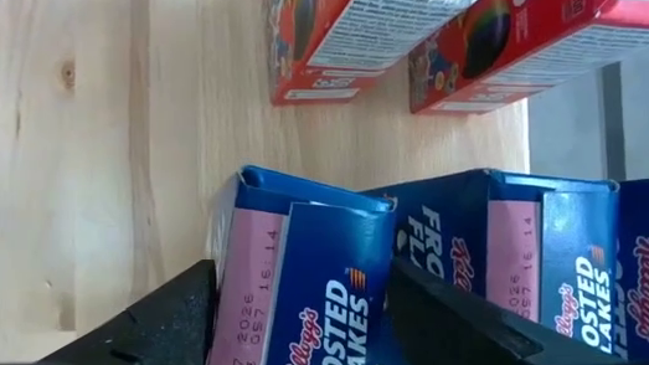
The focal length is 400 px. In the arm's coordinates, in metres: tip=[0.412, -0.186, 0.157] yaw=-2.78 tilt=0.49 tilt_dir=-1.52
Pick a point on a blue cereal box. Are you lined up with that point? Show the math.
Blue cereal box: at (307, 315)
Where the gripper would land: (312, 280)
Offset right in the image ≈ -0.007 m
Offset up in the image ≈ -0.006 m
Image right, in the arm's axes = (cos(yaw), sin(yaw)) = (cos(-2.78), sin(-2.78)) = (-0.935, -0.354)
Image up, in the arm's axes = (-sin(yaw), cos(yaw)) = (0.354, -0.935)
Move = offset right × image right + offset up × image up = -0.007 × (-0.935, -0.354) + (-0.006) × (0.354, -0.935) = (0.004, 0.008) m
Goal = tip + move = (0.412, -0.186) + (0.004, 0.008) = (0.416, -0.178) m
Length of the move = √(0.004² + 0.008²) = 0.009 m
Lined up (within 0.02 m)? 0.009 < 0.02, so yes
